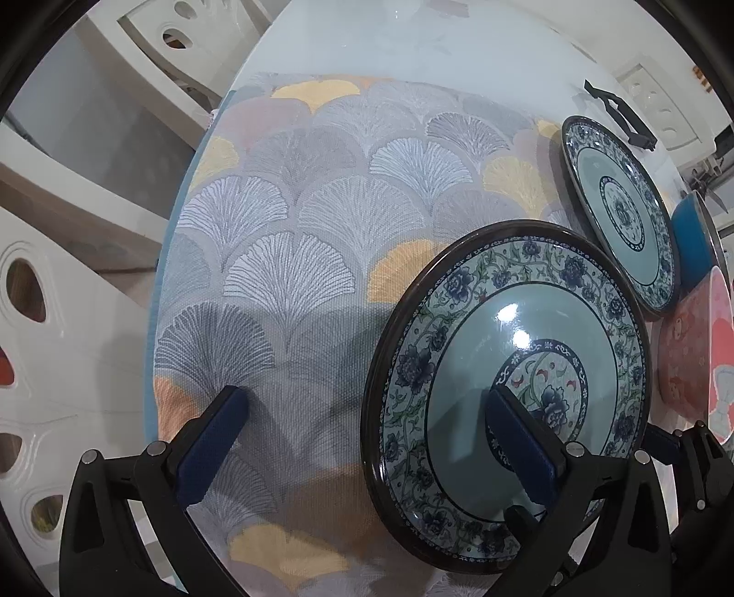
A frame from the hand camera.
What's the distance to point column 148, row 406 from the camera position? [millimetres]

96 millimetres

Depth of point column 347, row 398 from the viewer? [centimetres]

10.8 centimetres

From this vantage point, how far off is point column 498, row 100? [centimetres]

15.9 centimetres

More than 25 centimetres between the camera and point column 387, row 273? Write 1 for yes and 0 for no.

0

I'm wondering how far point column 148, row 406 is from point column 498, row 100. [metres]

0.299 metres

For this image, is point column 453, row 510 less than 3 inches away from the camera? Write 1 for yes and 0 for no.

0

